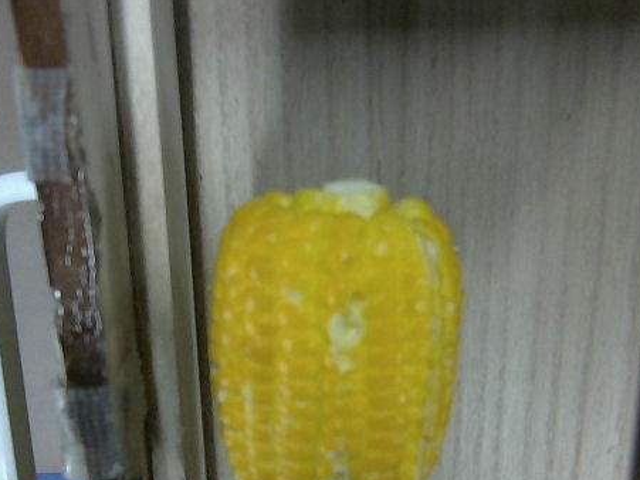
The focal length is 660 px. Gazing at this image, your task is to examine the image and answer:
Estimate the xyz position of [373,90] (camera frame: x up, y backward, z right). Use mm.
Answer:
(42, -190, 15)

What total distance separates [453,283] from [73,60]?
0.081m

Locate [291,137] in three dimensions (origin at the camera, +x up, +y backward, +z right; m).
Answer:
(0.029, -0.190, -0.008)

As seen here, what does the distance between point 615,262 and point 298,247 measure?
12.5cm

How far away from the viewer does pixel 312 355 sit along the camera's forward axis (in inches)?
4.68

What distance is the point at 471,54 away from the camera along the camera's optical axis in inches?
7.53

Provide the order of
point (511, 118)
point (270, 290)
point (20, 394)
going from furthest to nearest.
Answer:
point (511, 118)
point (20, 394)
point (270, 290)

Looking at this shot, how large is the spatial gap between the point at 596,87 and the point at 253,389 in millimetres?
137

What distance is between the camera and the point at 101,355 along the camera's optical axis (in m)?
0.126

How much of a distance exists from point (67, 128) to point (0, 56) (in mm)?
207

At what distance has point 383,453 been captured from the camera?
0.400 ft

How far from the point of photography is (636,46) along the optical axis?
194 millimetres

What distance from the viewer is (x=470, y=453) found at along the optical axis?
8.39 inches

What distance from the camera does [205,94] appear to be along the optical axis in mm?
185

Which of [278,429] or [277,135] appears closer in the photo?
[278,429]

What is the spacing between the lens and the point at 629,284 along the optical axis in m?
0.207

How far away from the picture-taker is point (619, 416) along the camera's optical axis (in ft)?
0.707

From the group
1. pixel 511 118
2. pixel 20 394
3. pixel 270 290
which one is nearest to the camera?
pixel 270 290

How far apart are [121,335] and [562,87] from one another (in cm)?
14.1

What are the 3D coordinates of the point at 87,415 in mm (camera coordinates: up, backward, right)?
(-35, -127, -46)

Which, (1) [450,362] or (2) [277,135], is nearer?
(1) [450,362]

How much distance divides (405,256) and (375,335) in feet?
0.051

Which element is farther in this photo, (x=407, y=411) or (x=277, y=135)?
(x=277, y=135)
